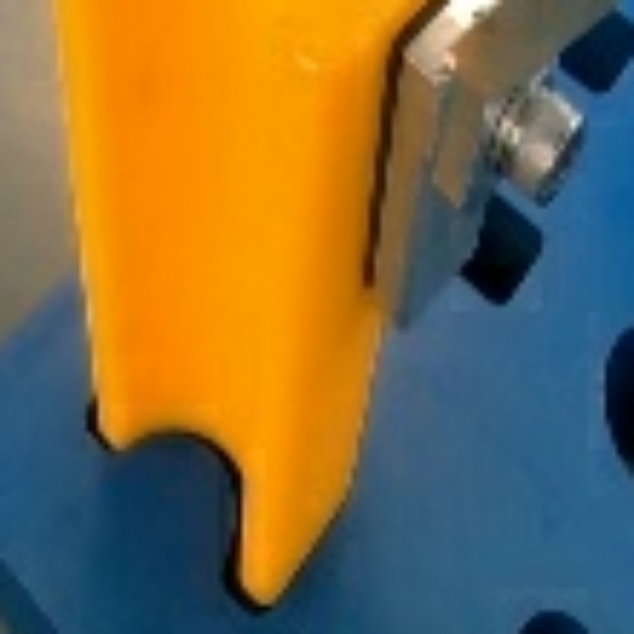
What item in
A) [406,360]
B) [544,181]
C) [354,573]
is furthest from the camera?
[406,360]

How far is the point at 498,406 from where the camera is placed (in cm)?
20.0

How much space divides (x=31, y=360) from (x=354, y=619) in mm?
79

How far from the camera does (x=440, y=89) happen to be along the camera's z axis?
108 millimetres

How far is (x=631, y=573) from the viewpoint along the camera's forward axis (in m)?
0.187

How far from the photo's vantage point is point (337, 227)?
0.406 feet

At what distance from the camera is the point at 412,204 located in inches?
4.72

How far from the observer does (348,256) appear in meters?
0.131

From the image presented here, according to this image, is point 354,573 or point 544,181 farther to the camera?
point 354,573

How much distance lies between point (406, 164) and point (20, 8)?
230mm

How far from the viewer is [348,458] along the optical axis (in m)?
0.175

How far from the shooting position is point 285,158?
0.376 ft

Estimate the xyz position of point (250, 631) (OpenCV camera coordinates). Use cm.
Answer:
(-1.3, 4.5, 17.1)

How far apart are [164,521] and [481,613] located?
0.064 meters

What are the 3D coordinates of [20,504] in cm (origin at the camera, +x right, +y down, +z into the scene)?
(-5.9, 2.8, 17.6)

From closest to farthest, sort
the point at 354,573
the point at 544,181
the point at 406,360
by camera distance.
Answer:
the point at 544,181 → the point at 354,573 → the point at 406,360

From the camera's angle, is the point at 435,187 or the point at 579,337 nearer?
the point at 435,187

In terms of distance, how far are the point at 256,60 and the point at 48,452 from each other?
3.35 inches

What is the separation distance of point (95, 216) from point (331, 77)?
0.059m

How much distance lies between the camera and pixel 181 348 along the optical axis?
0.567 ft

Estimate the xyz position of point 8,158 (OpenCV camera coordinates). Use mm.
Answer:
(-97, -38, 277)

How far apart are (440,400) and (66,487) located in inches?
3.19
